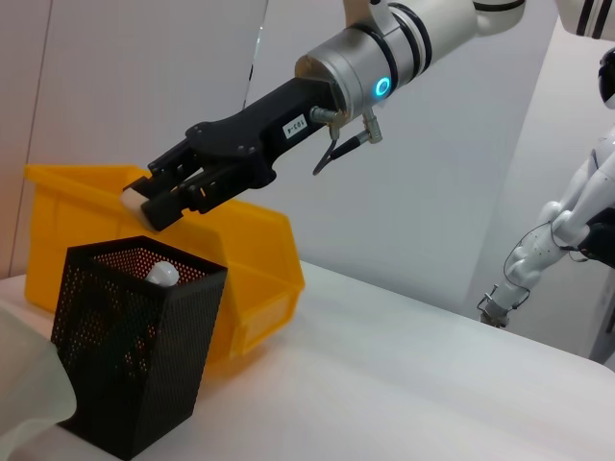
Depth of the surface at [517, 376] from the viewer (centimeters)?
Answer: ~64.1 centimeters
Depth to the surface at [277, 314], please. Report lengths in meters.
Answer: ~0.517 meters
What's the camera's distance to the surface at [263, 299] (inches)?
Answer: ~22.0 inches
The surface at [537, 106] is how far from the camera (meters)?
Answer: ~2.296 meters
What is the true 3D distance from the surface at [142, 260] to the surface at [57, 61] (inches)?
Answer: ~9.9 inches
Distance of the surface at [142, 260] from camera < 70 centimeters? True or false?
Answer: true
